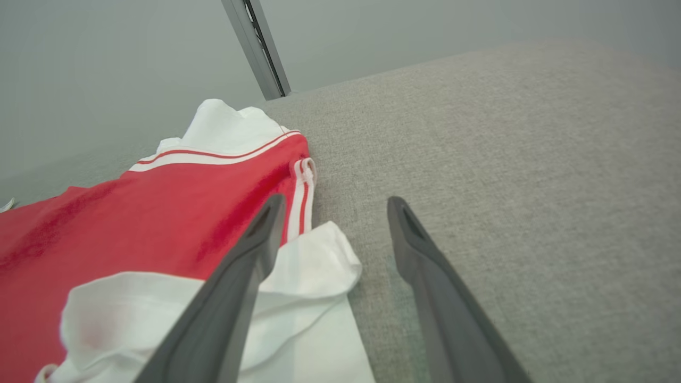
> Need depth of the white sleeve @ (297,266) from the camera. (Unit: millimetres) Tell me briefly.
In camera coordinates, the white sleeve @ (297,266) has a depth of 112 millimetres.
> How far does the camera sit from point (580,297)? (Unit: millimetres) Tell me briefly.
From the viewpoint of this photo, point (580,297) is 98 millimetres away.
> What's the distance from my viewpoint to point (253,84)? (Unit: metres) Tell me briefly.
Looking through the camera, point (253,84) is about 0.583 metres away.
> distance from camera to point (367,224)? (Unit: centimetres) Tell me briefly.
Seen from the camera, point (367,224) lies at a depth of 14.0 centimetres.
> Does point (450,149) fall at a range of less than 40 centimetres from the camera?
Yes
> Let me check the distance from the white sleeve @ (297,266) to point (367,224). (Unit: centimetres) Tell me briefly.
The real-world distance between the white sleeve @ (297,266) and point (367,224) is approximately 4.6 centimetres.
